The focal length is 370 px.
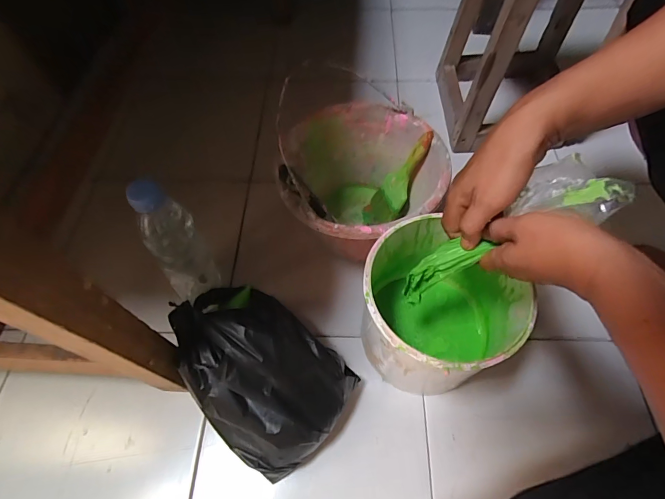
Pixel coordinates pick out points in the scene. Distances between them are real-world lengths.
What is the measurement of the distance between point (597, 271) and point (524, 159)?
0.354ft

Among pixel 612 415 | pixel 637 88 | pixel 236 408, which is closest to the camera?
pixel 637 88

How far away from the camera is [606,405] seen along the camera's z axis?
0.479 metres

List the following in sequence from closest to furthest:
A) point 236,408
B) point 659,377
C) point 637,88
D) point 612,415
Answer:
point 659,377 < point 637,88 < point 236,408 < point 612,415

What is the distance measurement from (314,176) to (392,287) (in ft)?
0.758

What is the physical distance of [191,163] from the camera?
1.255 m

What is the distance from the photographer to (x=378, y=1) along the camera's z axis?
1.036 metres

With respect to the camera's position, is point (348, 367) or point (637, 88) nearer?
point (637, 88)

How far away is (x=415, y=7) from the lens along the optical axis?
1001mm

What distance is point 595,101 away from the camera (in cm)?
29.8

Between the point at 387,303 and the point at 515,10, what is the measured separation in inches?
17.83

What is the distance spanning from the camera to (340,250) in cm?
60.0

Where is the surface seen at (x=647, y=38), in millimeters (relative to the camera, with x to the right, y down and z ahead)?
(241, -161, 284)

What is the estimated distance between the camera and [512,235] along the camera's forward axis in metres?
0.311

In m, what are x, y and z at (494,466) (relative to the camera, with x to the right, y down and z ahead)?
(0.209, 0.279, 0.478)

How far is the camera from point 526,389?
1.644 ft

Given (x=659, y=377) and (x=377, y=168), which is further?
(x=377, y=168)

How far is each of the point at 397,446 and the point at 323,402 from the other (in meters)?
0.147

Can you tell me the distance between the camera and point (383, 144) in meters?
0.614

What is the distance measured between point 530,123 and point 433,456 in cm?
41.8

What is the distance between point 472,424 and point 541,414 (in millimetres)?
91

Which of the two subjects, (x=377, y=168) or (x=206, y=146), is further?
(x=206, y=146)

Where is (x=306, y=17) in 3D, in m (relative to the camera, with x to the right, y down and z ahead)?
(-0.085, -0.771, 1.234)
